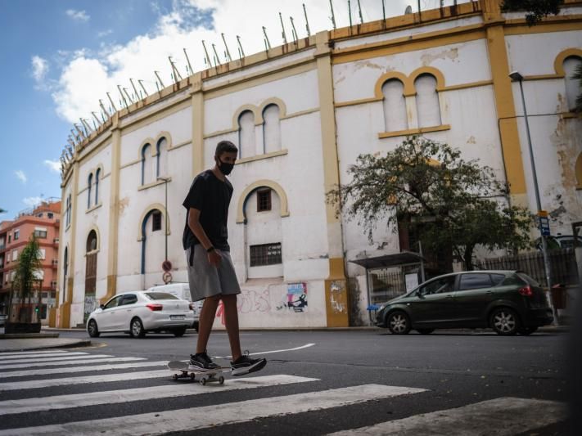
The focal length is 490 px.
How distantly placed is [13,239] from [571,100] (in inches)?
2650

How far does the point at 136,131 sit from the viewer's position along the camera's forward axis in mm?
28797

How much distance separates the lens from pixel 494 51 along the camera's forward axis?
65.7 feet

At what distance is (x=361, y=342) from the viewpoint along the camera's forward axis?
970 centimetres

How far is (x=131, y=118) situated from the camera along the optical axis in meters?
29.1

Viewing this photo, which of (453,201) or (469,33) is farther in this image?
(469,33)

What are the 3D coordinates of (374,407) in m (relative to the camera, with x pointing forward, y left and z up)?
(3.08, -0.52, -1.19)

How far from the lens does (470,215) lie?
15589mm

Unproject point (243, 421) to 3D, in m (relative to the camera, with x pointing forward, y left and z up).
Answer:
(2.76, 0.27, -1.15)

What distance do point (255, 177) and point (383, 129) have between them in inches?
249

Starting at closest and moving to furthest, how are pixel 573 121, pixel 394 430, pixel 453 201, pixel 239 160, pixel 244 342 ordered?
pixel 394 430, pixel 244 342, pixel 453 201, pixel 573 121, pixel 239 160

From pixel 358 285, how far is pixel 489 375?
15.4m

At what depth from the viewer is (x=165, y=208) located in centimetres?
2603

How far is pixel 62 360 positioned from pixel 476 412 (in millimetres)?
6071

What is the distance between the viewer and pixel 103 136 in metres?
31.7

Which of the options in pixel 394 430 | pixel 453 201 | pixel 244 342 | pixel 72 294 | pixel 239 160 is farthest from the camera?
pixel 72 294

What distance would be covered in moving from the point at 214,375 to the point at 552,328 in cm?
1159

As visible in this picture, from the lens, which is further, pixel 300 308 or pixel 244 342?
pixel 300 308

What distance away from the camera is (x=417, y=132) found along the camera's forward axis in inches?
803

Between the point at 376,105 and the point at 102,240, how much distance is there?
1865cm

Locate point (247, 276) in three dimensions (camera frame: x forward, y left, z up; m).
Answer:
(22.70, 2.02, -2.73)

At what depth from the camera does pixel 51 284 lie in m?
62.1

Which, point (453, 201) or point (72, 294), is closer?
point (453, 201)
